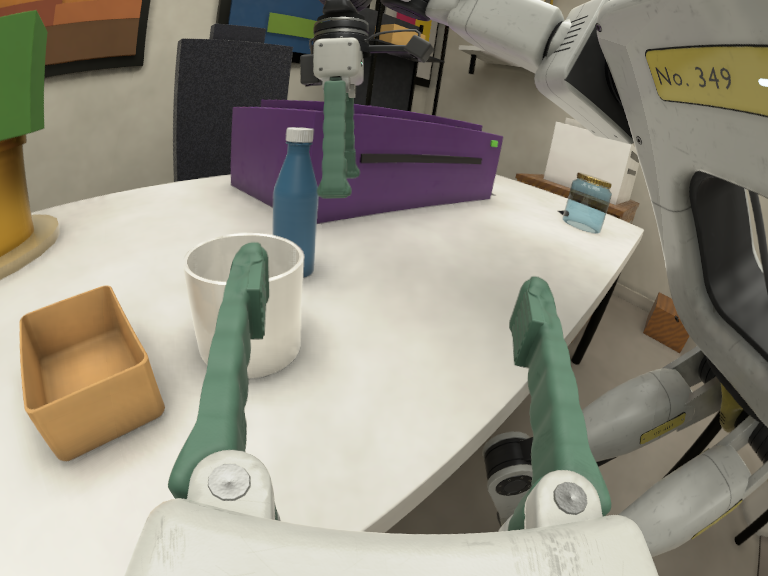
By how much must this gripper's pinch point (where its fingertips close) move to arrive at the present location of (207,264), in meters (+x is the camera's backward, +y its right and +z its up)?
(-0.146, -0.179, 0.023)

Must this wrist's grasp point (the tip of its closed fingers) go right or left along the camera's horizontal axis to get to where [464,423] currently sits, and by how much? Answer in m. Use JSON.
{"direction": "right", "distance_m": 0.065}

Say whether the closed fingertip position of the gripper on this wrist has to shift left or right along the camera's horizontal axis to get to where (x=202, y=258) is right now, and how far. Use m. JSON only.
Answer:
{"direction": "left", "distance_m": 0.180}

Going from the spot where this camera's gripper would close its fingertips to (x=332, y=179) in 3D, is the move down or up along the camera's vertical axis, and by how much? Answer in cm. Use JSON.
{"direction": "up", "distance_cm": 10.9}

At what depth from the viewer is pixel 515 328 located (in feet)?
0.55

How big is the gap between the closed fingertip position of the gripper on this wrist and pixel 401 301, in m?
0.29

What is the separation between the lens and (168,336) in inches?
13.11

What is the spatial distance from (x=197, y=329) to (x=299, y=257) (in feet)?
0.37

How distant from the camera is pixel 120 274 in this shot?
0.42 meters

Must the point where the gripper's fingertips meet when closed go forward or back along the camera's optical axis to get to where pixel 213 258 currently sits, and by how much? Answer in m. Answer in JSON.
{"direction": "forward", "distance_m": 0.152}

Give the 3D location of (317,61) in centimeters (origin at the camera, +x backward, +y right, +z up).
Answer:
(-31.4, -6.9, 23.4)

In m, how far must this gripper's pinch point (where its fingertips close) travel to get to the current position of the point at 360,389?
0.17

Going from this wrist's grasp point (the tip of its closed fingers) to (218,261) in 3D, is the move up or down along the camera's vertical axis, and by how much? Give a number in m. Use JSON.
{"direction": "up", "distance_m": 0.026}

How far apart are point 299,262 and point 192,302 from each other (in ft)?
0.33

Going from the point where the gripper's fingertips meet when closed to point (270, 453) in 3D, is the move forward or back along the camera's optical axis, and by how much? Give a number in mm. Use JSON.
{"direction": "forward", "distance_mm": 62}

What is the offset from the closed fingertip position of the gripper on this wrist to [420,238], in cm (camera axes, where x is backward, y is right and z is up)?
(-51.5, 6.6, 9.6)

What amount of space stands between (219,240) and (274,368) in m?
0.14

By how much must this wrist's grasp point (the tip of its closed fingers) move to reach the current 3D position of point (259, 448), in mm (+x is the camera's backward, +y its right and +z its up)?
(-64, -100, -122)

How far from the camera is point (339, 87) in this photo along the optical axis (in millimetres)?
323

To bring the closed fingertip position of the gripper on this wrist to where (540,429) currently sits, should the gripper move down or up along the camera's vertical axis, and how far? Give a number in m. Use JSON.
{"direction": "down", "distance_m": 0.047}
